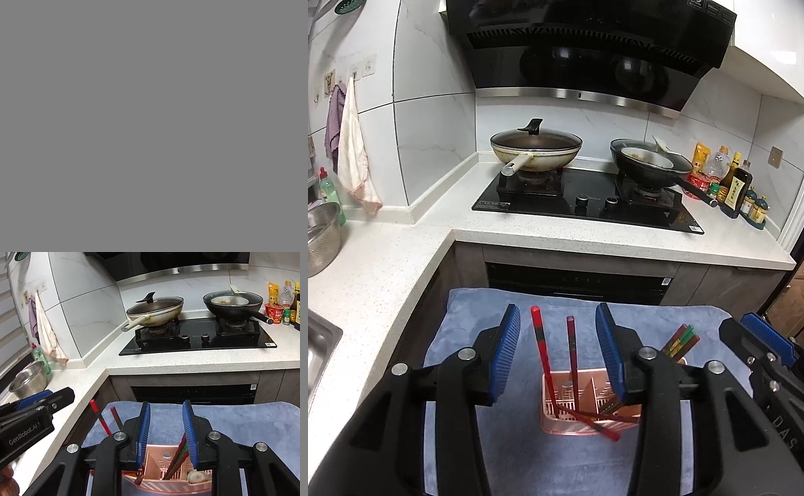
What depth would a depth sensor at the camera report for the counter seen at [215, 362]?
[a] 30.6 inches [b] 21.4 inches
[b] 21.4 inches
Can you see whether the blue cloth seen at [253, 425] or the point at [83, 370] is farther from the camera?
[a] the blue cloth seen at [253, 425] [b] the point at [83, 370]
[b] the point at [83, 370]
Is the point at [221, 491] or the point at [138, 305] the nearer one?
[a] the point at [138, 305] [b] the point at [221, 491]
[b] the point at [221, 491]
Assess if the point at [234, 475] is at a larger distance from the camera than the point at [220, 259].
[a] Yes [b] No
[b] No
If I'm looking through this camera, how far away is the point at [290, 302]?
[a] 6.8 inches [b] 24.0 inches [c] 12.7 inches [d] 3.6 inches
[b] 24.0 inches
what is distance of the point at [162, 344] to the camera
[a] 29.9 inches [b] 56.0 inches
[a] 29.9 inches
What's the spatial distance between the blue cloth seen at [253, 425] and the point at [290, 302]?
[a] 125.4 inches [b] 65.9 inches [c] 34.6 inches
[c] 34.6 inches
